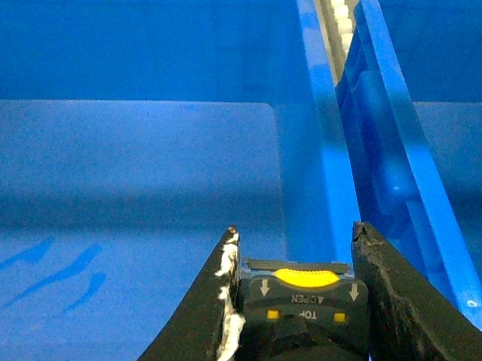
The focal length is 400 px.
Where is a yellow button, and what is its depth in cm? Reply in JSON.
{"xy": [309, 279], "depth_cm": 8.6}
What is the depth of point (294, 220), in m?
0.339
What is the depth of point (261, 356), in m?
0.074
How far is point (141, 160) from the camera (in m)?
0.413
